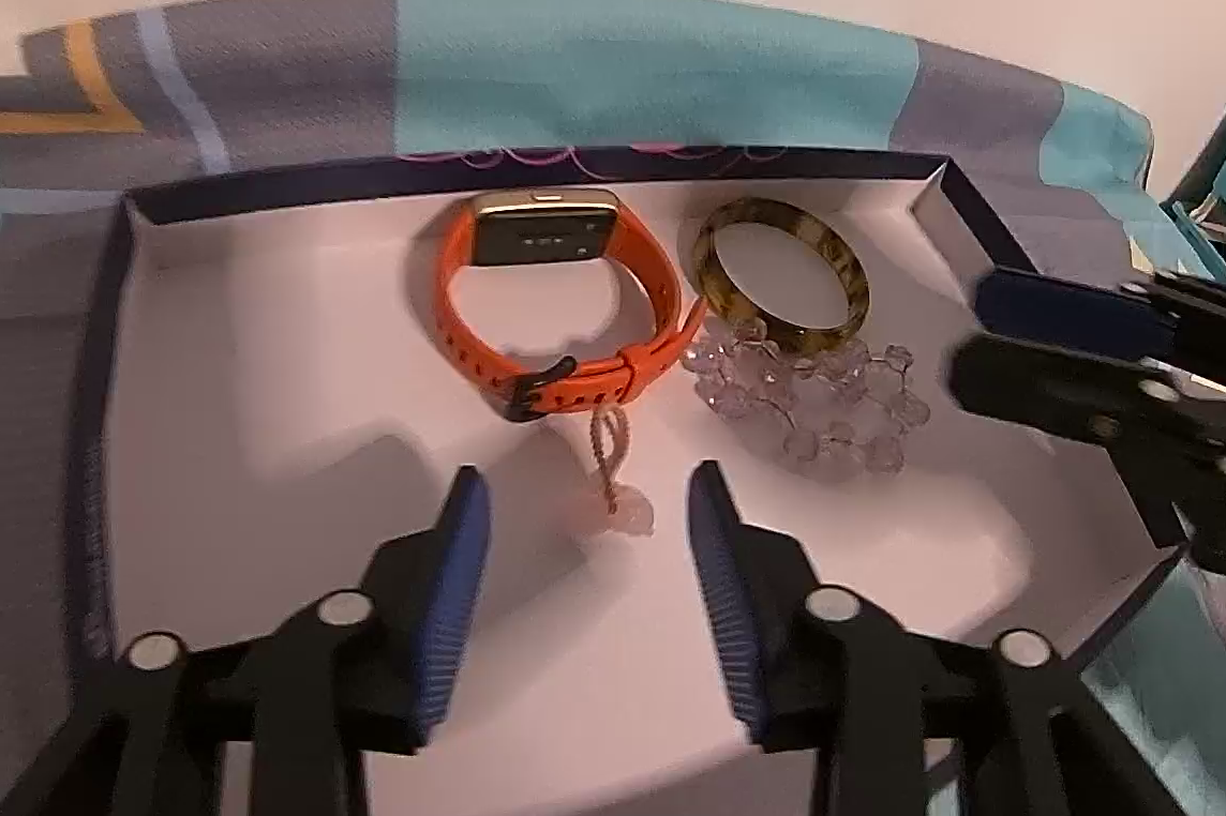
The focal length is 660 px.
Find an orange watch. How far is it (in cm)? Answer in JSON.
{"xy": [524, 224], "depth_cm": 18.0}
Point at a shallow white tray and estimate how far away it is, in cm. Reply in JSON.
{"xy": [286, 423], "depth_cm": 14.7}
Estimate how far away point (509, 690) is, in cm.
12.3
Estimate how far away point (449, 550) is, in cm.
9.3
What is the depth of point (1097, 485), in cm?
18.2
